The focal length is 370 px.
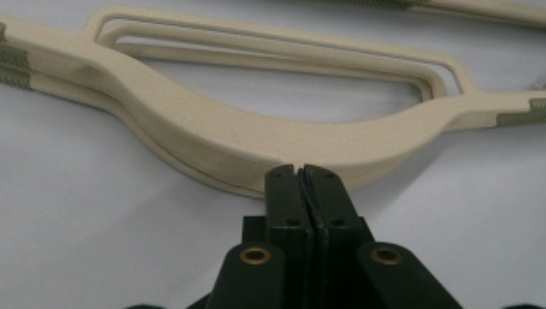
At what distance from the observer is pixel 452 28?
8.46 inches

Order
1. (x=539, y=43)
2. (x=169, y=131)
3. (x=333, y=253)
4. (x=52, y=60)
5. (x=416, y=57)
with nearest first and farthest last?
(x=333, y=253) < (x=169, y=131) < (x=52, y=60) < (x=416, y=57) < (x=539, y=43)

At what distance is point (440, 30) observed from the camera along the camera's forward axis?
213mm

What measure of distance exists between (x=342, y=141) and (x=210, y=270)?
0.063 meters

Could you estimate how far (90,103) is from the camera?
14.8 cm

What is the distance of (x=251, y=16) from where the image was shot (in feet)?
0.632

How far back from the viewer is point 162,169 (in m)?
0.143

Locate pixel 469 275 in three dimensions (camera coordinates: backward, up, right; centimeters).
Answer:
(-14.3, -4.7, 7.6)

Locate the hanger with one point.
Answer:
(241,141)

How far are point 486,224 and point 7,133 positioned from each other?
19.4 cm

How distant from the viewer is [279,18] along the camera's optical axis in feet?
0.640

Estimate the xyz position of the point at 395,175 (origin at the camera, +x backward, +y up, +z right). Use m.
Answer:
(-0.159, -0.009, 0.052)

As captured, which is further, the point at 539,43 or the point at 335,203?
the point at 539,43

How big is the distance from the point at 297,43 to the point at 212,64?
0.131ft

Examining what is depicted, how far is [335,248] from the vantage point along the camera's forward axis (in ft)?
0.250

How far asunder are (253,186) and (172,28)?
0.077 m

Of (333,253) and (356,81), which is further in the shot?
(356,81)

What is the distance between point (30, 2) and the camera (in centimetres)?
17.2
